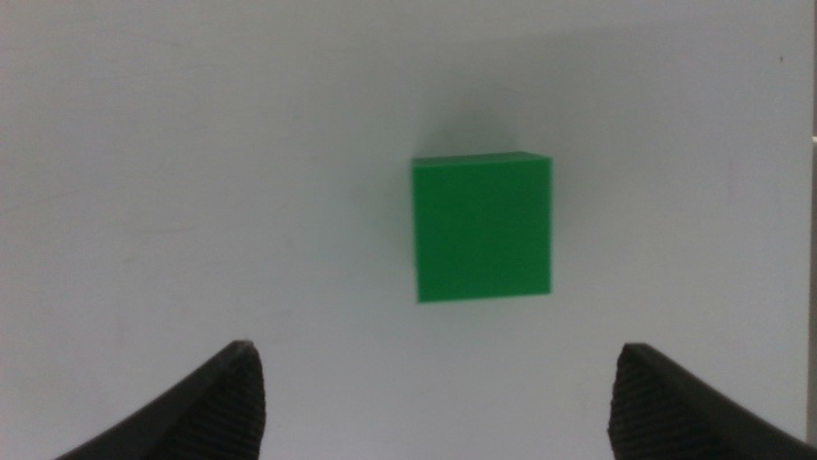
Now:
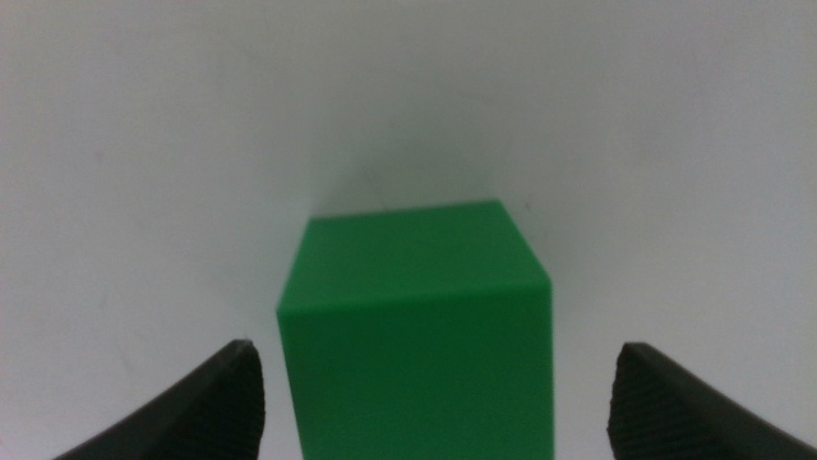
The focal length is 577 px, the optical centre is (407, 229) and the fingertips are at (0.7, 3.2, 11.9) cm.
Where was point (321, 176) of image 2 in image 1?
[419, 134]
